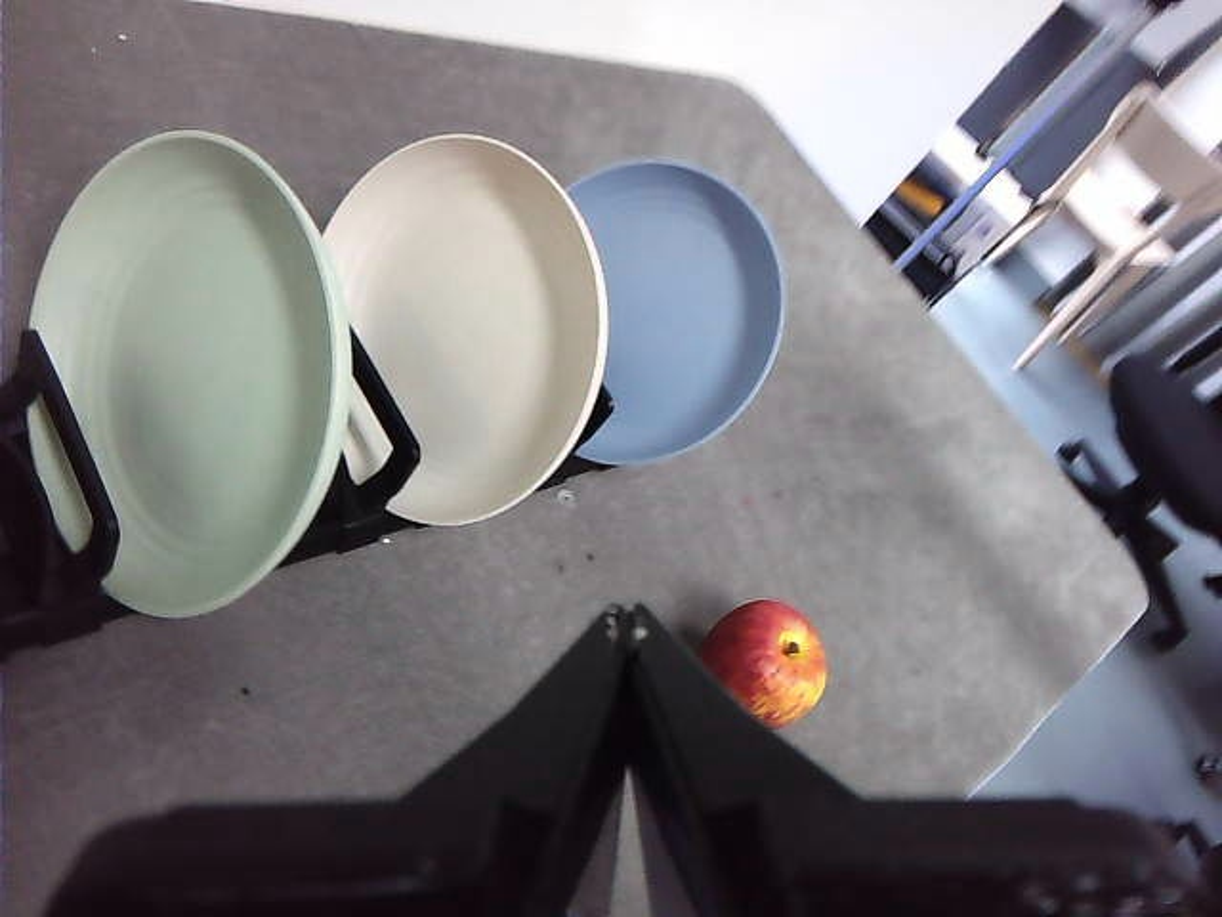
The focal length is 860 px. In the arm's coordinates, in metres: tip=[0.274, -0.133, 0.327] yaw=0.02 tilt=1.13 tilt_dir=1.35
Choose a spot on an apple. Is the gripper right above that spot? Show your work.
Apple: at (766, 661)
Going straight down, the gripper lands: below the picture
Gap right in the picture ~ 0.219 m
Gap up in the picture ~ 0.169 m
Picture right, in the arm's axes = (cos(yaw), sin(yaw)) = (cos(0.02), sin(0.02)) = (1.000, 0.020)
Picture up, in the arm's axes = (-sin(yaw), cos(yaw)) = (-0.020, 1.000)
Move = gap right * picture right + gap up * picture up = 0.219 * (1.000, 0.020) + 0.169 * (-0.020, 1.000) = (0.216, 0.173) m
New position = tip + move = (0.274, -0.133) + (0.216, 0.173) = (0.490, 0.040) m
Distance to move = sqrt(0.216**2 + 0.173**2) = 0.277 m
Lined up (within 0.02 m)? 0.277 >= 0.02, so no
